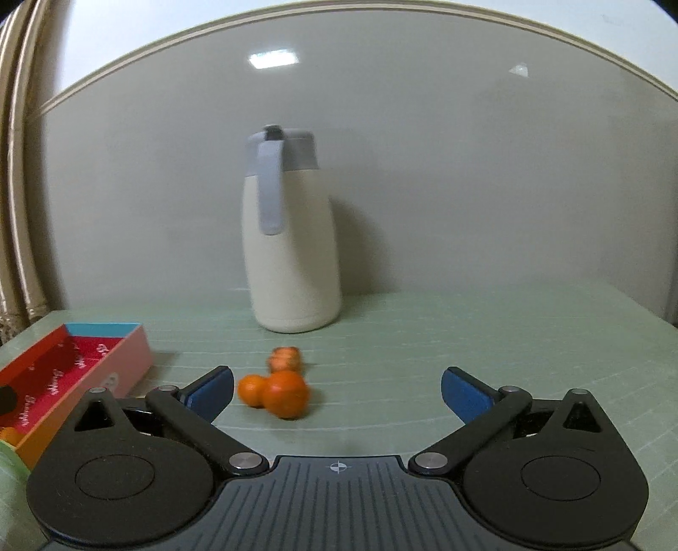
How far into the scene is the spot at pixel (228, 142), counting from the camera?
Answer:
In camera coordinates, the spot at pixel (228, 142) has a depth of 48.5cm.
Is it the case that the spot at pixel (282, 391) lies farther from the camera than the spot at pixel (388, 216)?
Answer:
no
Which is at less depth: the spot at pixel (204, 536) or the spot at pixel (221, 114)?
Answer:
Measured from the camera, the closer of the spot at pixel (204, 536) and the spot at pixel (221, 114) is the spot at pixel (204, 536).
The spot at pixel (242, 527) closer than the spot at pixel (373, 418)?
Answer:
yes
Estimate how far the spot at pixel (373, 418) lies from the spot at pixel (204, 536) in the physical scene.
Answer:
distance from the spot at pixel (204, 536) to the spot at pixel (373, 418) is roughly 23.8cm
Estimate the distance that separates the spot at pixel (282, 391) and the spot at pixel (388, 216).
Answer:
The real-world distance between the spot at pixel (282, 391) and the spot at pixel (388, 216) is approximately 36.3cm.
So how far is the spot at pixel (221, 114) from the spot at pixel (242, 527)?
Answer:
Between the spot at pixel (221, 114) and the spot at pixel (242, 527), the distance is 58.7cm.
